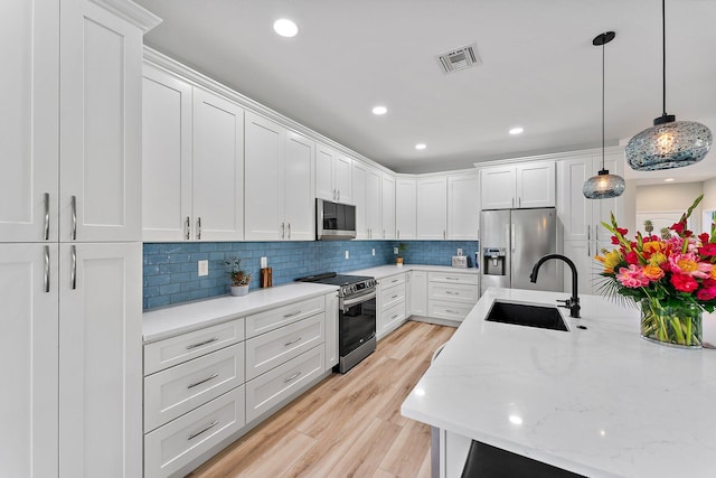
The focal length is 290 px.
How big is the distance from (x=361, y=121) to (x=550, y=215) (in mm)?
2601

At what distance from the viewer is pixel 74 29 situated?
120cm

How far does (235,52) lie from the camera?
2002 millimetres

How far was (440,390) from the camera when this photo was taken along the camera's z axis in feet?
2.92

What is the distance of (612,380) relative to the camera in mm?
945

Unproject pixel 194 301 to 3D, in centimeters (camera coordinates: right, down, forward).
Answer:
(-122, 46, 216)

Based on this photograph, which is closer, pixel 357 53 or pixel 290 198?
pixel 357 53

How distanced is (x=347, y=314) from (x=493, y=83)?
2.43 meters

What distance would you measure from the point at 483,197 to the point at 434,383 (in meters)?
3.75

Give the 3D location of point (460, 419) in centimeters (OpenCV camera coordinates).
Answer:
(26, 46, 75)

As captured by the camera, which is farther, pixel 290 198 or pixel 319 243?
pixel 319 243

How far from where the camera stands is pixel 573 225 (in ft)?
12.0

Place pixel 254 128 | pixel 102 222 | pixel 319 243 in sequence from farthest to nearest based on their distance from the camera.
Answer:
pixel 319 243, pixel 254 128, pixel 102 222

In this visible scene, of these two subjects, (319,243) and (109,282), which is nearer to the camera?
(109,282)

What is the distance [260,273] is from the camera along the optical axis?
2.78 meters

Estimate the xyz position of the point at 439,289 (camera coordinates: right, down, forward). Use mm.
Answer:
(1246, 773, 4469)

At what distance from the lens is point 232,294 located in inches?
94.7

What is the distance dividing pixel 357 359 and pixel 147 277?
6.87 feet

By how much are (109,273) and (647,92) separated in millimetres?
4079

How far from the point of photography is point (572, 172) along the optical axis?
3.66 m

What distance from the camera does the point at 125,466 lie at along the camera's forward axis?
54.3 inches

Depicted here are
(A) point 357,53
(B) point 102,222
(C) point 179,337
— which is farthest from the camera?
(A) point 357,53

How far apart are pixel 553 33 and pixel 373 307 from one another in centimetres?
283
